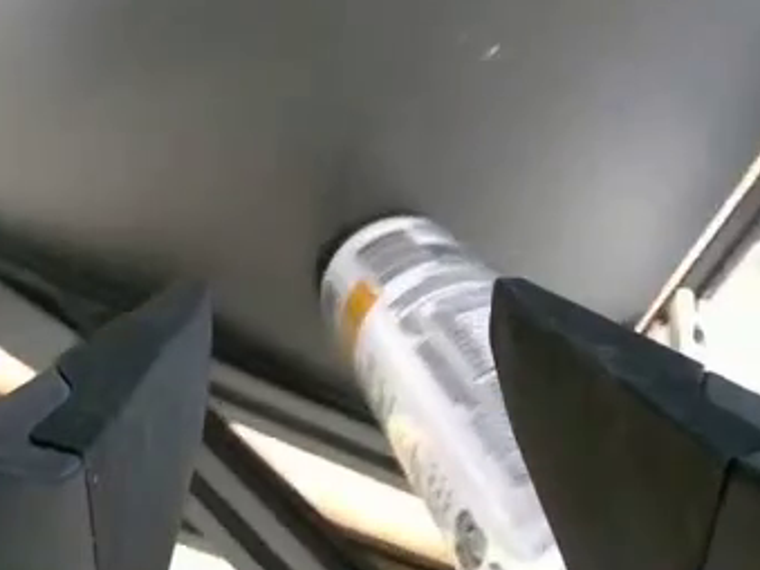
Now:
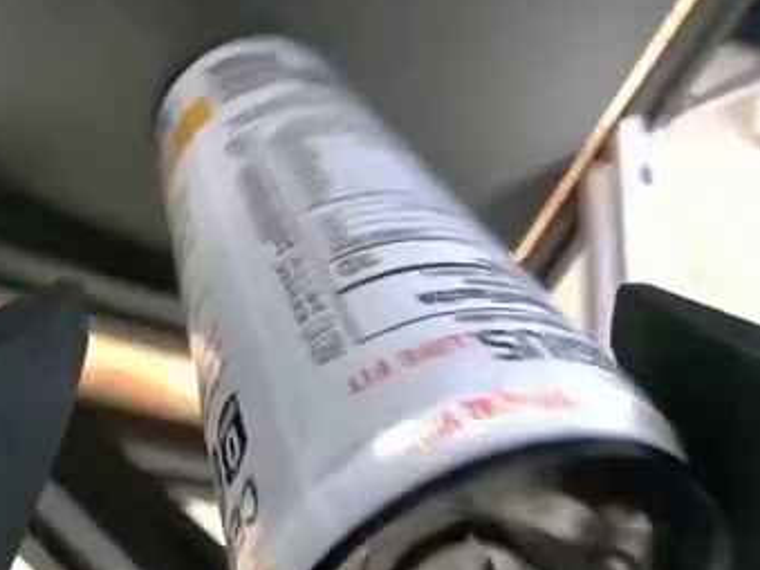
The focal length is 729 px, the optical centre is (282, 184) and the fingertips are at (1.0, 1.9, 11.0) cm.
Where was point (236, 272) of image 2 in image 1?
[439, 425]
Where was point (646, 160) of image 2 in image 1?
[698, 319]
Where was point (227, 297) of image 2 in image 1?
[438, 444]
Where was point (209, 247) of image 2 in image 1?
[411, 407]
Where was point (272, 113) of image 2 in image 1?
[427, 294]
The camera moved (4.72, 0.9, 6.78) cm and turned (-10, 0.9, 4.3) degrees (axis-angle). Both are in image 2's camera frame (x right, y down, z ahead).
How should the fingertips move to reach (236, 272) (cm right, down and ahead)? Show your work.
Same point in image 1: (439, 425)
Lens distortion: small
With the camera's turn undone = (439, 425) rotated by (10, -0.9, -4.3) degrees = (433, 279)
Disparity in x = 433 - 236 = 197 px
Pixels from centre = 433 - 282 = 151 px
Depth = (focal length * move right - pixels from centre * move ahead) / disparity = (729 * 4.72 - 151 * 6.78) / 197 = (3440.88 - 1023.78) / 197 = 2417.1 / 197 = 12.3 cm
Right of the camera = (x - centre x) * depth / focal length = (236 - 282) * 12.3 / 729 = -0.8 cm
Down from the camera = (y - centre y) * depth / focal length = (272 - 184) * 12.3 / 729 = 1.5 cm
Offset = (right, down, depth) - fingertips = (-0.8, 1.5, 12.3) - (1.0, 1.9, 11.0) = (-1.8, -0.4, 1.3) cm
Would closing now pinch that exact spot? maybe
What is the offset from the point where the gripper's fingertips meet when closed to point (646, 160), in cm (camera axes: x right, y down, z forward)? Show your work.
Same point in image 1: (698, 319)
Lens distortion: too large to triangulate
Depth ≈ 25.6 cm
Right of the camera = (x - centre x) * depth / focal length = (646 - 282) * 25.6 / 729 = 12.8 cm
Down from the camera = (y - centre y) * depth / focal length = (160 - 184) * 25.6 / 729 = -0.8 cm
Offset = (right, down, depth) - fingertips = (12.8, -0.8, 25.6) - (1.0, 1.9, 11.0) = (11.8, -2.7, 14.6) cm
Would closing now pinch that exact spot? no
